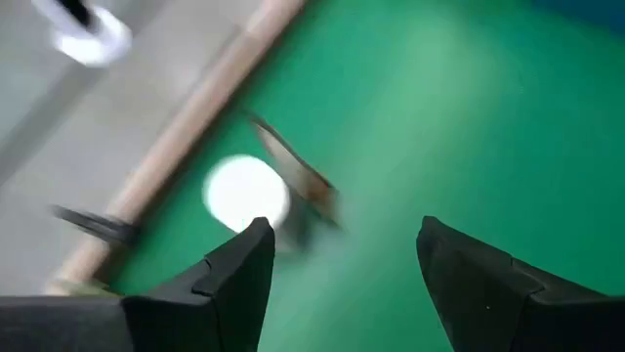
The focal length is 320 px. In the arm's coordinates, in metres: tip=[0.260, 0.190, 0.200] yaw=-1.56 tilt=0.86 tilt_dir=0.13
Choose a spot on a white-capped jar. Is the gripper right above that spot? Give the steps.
White-capped jar: pixel (246, 193)
Going straight down, the gripper lands at: (359, 304)
Offset right in the picture: about -0.062 m
Offset up in the picture: about 0.051 m
Picture right, in the arm's axes = (cos(yaw), sin(yaw)) = (cos(-1.56), sin(-1.56)) = (0.011, -1.000)
Picture up, in the arm's axes = (-sin(yaw), cos(yaw)) = (1.000, 0.011)
Move = offset right * picture right + offset up * picture up = -0.062 * (0.011, -1.000) + 0.051 * (1.000, 0.011) = (0.050, 0.063) m
Goal = tip + move = (0.260, 0.190) + (0.050, 0.063) = (0.310, 0.253) m
Distance to move = sqrt(0.050^2 + 0.063^2) = 0.080 m
Lined up (within 0.02 m)? 0.080 >= 0.02, so no
